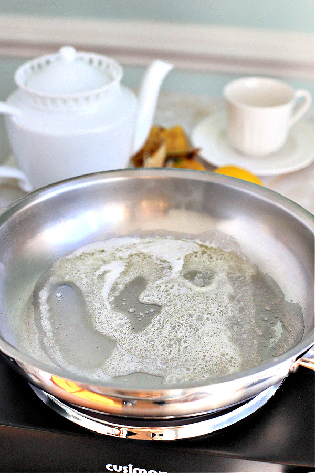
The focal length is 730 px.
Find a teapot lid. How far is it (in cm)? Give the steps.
Location: (69, 75)
Edge pixels: (15, 78), (122, 72)
Size in the image = √((122 − 15)² + (78 − 72)²) = 107 px
Actual size ≈ 11.6 cm
Distance = focal length × actual size ÷ size in the image = 730 × 11.6 ÷ 107 = 79.1 cm
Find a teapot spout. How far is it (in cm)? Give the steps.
Location: (148, 100)
Edge pixels: (133, 154), (159, 60)
Size in the image = √((159 − 133)² + (154 − 60)²) = 98 px
Actual size ≈ 11.4 cm
Distance = focal length × actual size ÷ size in the image = 730 × 11.4 ÷ 98 = 84.9 cm
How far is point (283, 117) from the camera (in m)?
0.876
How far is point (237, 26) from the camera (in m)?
1.052
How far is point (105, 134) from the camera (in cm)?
76.8
